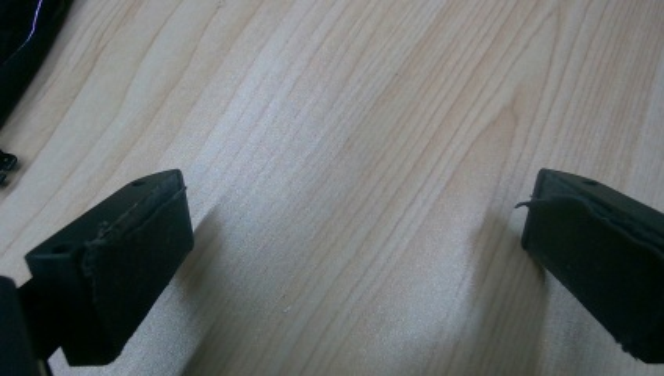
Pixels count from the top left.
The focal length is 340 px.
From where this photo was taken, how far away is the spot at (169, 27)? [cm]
approx. 12.7 cm
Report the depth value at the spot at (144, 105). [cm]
approx. 11.3 cm
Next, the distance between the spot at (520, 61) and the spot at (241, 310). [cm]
approx. 12.4 cm
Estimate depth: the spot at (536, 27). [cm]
approx. 12.8 cm
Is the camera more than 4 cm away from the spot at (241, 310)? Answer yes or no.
yes
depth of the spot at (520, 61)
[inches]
approx. 4.8 in
